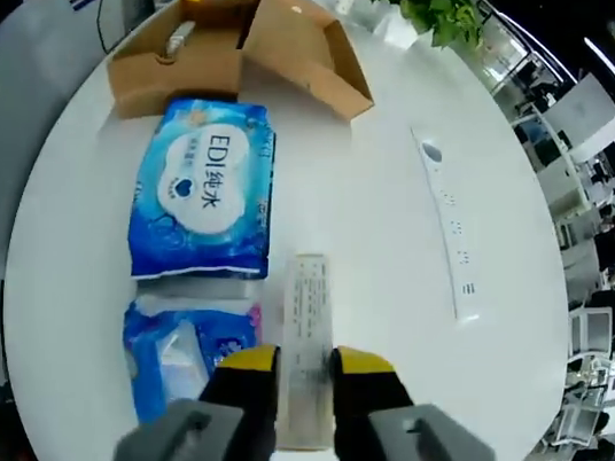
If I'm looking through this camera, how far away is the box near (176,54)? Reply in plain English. From the lens, the box near (176,54) is about 26.9 centimeters away.
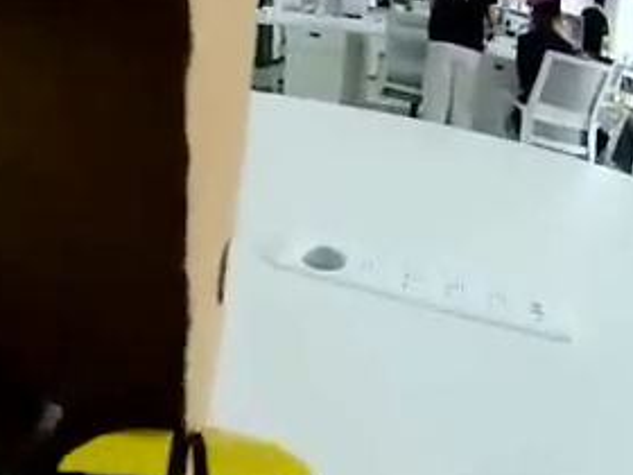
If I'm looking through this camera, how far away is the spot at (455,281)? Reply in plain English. From the lens, the spot at (455,281) is about 44.1 centimeters away.
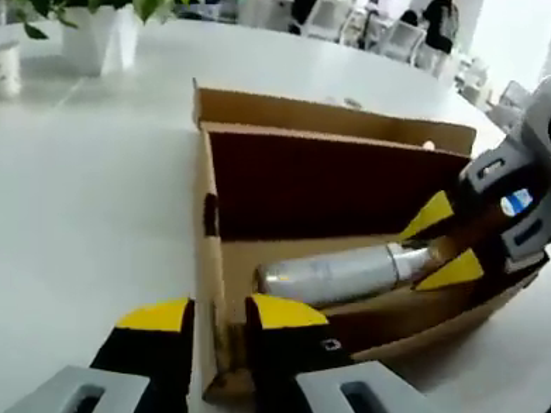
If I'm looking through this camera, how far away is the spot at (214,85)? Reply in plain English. From the lens, the spot at (214,85) is about 46.4 centimeters away.
